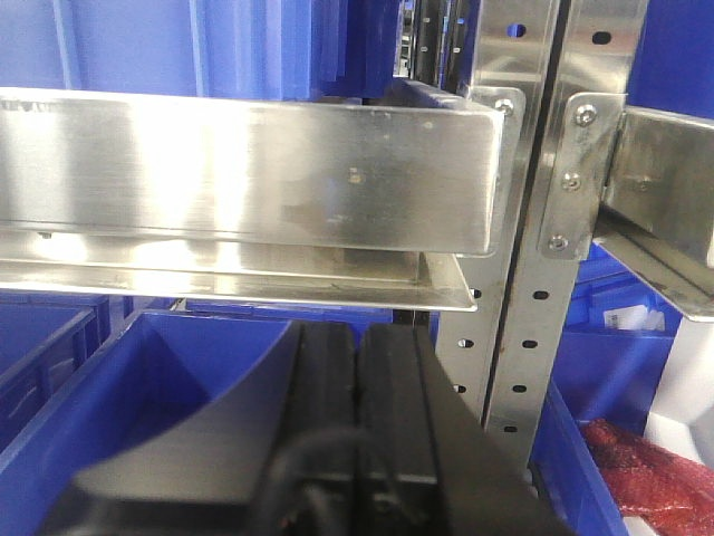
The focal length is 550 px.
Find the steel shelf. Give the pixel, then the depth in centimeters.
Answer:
(245, 169), 25.6 centimeters

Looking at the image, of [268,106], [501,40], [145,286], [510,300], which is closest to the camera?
[268,106]

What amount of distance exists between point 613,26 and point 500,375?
281mm

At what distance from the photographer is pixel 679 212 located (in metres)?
0.306

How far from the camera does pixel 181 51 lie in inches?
10.41

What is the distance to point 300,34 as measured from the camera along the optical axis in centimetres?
32.0

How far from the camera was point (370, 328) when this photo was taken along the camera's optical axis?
108mm

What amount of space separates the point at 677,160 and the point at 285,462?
0.315 meters

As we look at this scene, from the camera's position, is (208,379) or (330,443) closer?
(330,443)

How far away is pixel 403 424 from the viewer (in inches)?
3.14

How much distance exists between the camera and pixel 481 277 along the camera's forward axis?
1.425ft

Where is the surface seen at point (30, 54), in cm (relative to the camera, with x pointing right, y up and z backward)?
(-14.9, 9.1, -26.4)

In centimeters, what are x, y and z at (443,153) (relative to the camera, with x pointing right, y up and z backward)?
(4.6, 4.2, -25.5)

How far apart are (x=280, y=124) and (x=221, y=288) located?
0.096 m

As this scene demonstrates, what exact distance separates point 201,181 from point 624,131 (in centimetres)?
27.8

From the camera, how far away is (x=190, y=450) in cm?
7.0

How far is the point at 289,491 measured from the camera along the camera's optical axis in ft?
0.208

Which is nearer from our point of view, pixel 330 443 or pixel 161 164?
pixel 330 443
